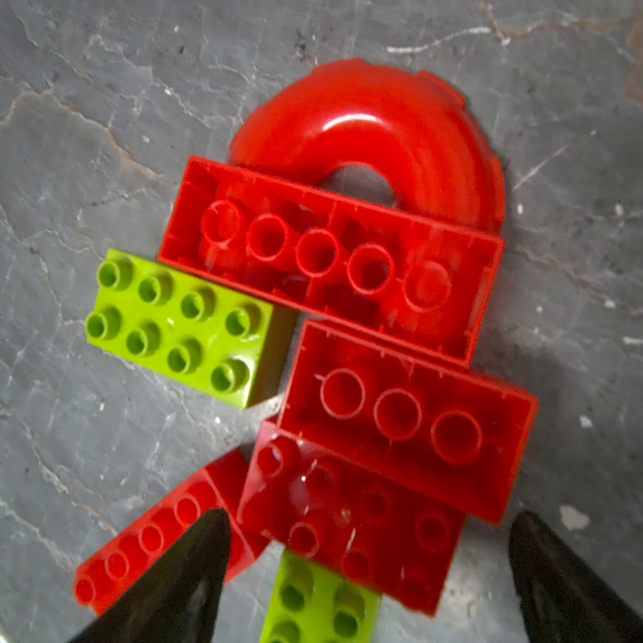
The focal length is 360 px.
- What's your best estimate of how long the red brick at [351, 518] is in centimetres?
= 6.2
- From this photo, how wide is the red brick at [351, 518] in centimetres?
= 2.8
- Could you work out the distance between the red arch at [367, 127] and the lime brick at [319, 606] in centimetres?
= 13.3
